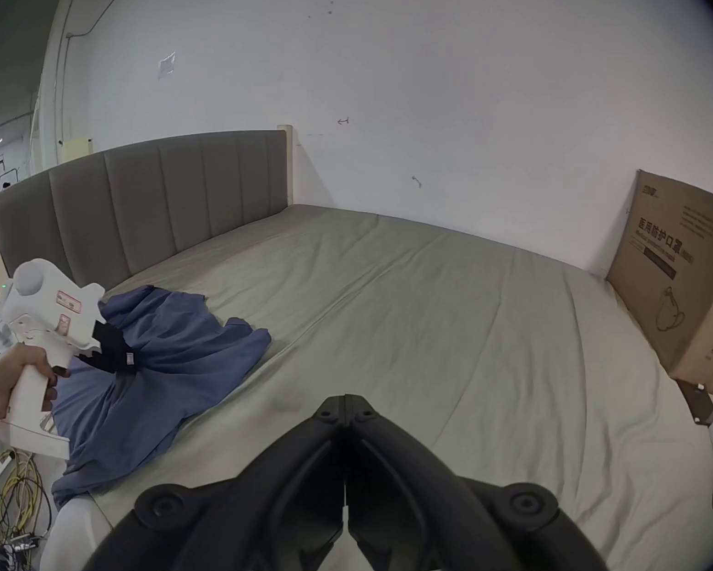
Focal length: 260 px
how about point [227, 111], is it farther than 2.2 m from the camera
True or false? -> false
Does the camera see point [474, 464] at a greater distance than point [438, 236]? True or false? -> false
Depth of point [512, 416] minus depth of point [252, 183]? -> -0.606 m
